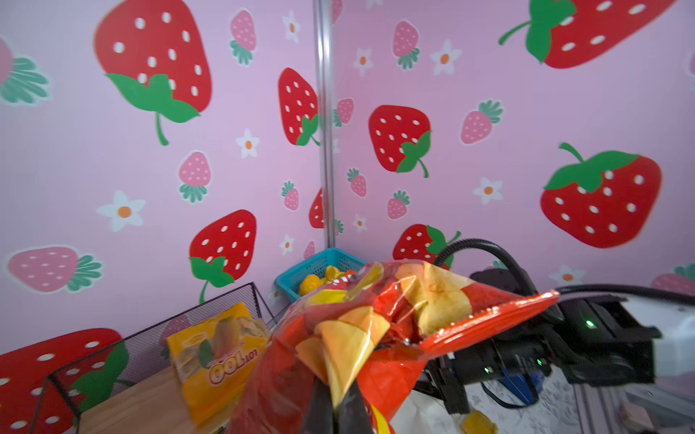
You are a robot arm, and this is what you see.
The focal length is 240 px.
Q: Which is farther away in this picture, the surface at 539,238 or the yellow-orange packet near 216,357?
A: surface at 539,238
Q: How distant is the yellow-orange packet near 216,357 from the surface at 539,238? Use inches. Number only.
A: 27.5
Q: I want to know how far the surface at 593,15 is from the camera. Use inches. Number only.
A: 16.1
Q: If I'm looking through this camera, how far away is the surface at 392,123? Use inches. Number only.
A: 26.2
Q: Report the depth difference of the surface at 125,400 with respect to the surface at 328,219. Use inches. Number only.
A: -20.4
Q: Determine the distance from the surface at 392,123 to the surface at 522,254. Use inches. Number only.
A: 17.8
